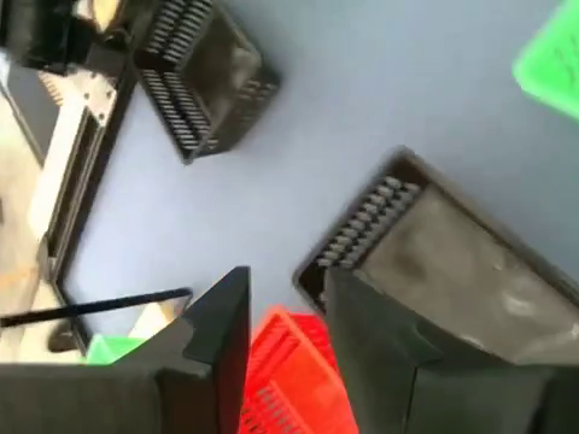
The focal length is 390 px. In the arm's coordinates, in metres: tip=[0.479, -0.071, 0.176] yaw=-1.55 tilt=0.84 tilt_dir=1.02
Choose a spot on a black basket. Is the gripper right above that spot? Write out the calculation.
Black basket: at (468, 271)
Going straight down, the gripper lands at: (468, 265)
Offset right in the image ~ 0.000 m
Offset up in the image ~ -0.004 m
Image right, in the arm's axes = (cos(yaw), sin(yaw)) = (cos(-1.55), sin(-1.55)) = (0.021, -1.000)
Image up, in the arm's axes = (-sin(yaw), cos(yaw)) = (1.000, 0.021)
Move = offset right * image right + offset up * image up = 0.000 * (0.021, -1.000) + (-0.004) * (1.000, 0.021) = (-0.004, 0.000) m
Goal = tip + move = (0.479, -0.071) + (-0.004, 0.000) = (0.475, -0.071) m
Length of the move = sqrt((-0.004)**2 + 0.000**2) = 0.004 m
Lined up (within 0.02 m)? 0.004 < 0.02, so yes
